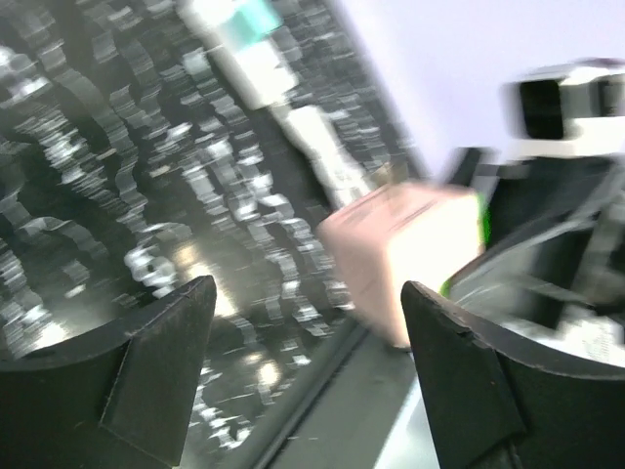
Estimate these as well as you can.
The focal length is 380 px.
How far is point (452, 270) from me, looking through this camera (cm)?
around 17.7 cm
How far is point (540, 381) from me, looking through this camera (cm)?
around 6.1 cm
How far is point (299, 390) from me, looking through this camera (cm)?
around 41.8 cm
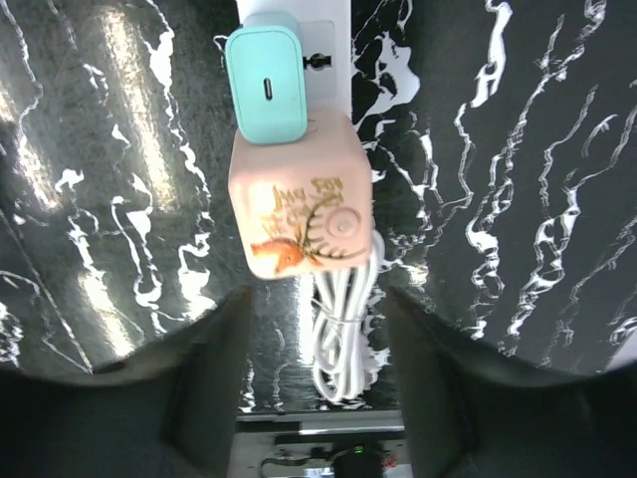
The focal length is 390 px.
How far is point (163, 262) from me, looking through this camera (cm)?
around 28.8 cm
How far is point (311, 194) from me, looking through this camera (cm)?
around 15.2 cm
How far is point (48, 240) from me, looking through this camera (cm)?
around 27.1 cm
